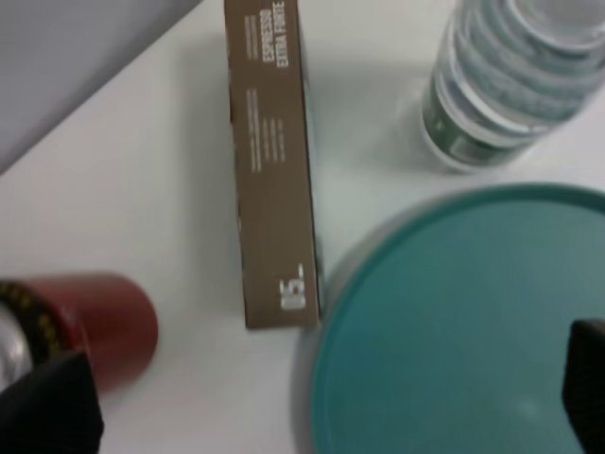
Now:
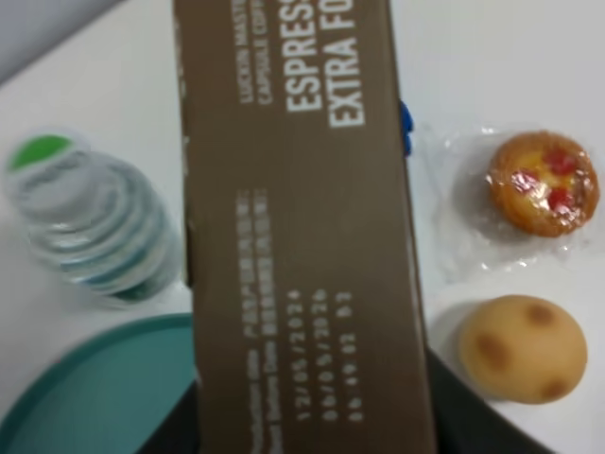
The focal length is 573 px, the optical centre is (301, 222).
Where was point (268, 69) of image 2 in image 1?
moved
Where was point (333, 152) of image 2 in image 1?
moved
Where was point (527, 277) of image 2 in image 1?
out of view
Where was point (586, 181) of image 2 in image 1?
out of view
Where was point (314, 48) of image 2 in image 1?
moved
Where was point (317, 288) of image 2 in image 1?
moved
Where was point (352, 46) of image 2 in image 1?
moved
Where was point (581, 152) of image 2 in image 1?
out of view
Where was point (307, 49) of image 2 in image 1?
moved
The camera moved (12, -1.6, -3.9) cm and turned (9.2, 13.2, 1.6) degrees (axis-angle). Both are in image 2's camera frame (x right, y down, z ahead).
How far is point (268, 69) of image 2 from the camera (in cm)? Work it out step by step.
Match in image 1: it moved, so can't triangulate
Depth by eye: about 8.1 cm
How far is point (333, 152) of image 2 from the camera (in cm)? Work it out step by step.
Match in image 1: it moved, so can't triangulate
Depth by eye: about 8.0 cm
